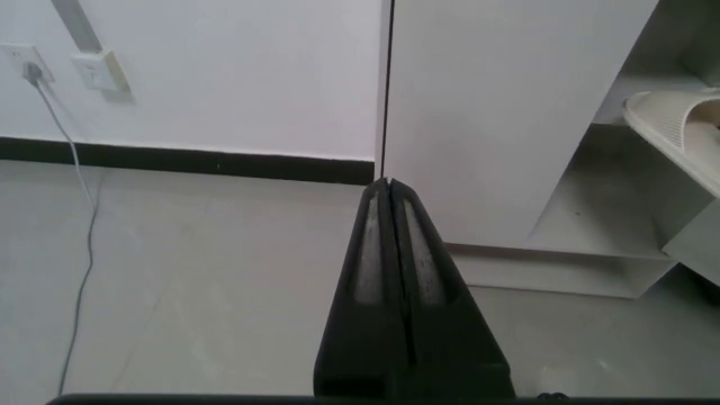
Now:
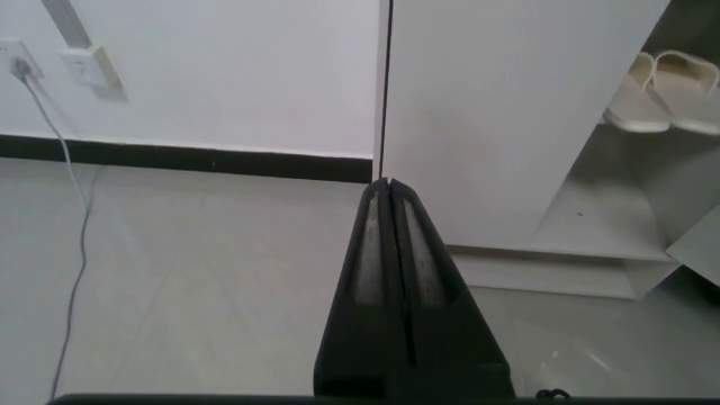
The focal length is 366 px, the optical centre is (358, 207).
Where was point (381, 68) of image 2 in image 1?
[383, 71]
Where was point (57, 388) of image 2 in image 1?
[64, 387]
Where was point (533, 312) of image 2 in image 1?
[533, 311]
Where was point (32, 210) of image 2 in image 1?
[40, 212]
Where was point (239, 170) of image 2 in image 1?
[243, 173]
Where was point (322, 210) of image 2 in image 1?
[324, 212]
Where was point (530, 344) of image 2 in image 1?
[530, 343]
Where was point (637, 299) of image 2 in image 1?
[635, 299]
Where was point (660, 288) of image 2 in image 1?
[658, 287]
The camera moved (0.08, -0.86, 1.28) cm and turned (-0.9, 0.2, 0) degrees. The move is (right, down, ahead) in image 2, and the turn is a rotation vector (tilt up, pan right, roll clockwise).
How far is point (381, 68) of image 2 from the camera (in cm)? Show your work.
In image 1: (383, 71)
Lens distortion: small
Without the rotation = (383, 71) rotated by (0.9, -0.2, 0) degrees = (382, 64)
Shift in y = 64 - 68 = -4 px, too small to triangulate
Estimated depth ≈ 35.4 cm
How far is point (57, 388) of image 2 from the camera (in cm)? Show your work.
In image 1: (64, 387)
Lens distortion: small
Without the rotation = (64, 387) rotated by (0.9, -0.2, 0) degrees = (64, 380)
Shift in y = 380 - 388 = -8 px, too small to triangulate
Estimated depth ≈ 53.3 cm
